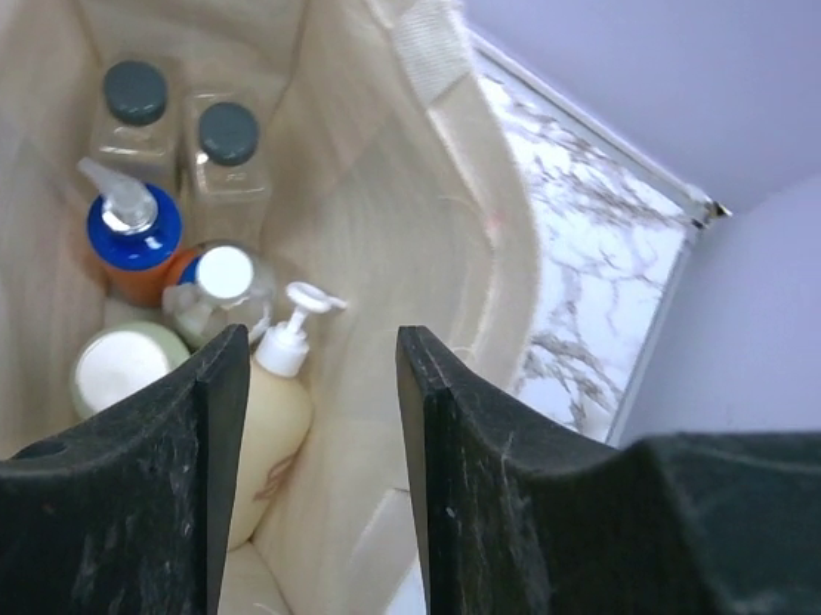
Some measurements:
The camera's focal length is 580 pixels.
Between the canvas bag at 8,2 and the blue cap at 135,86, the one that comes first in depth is the canvas bag.
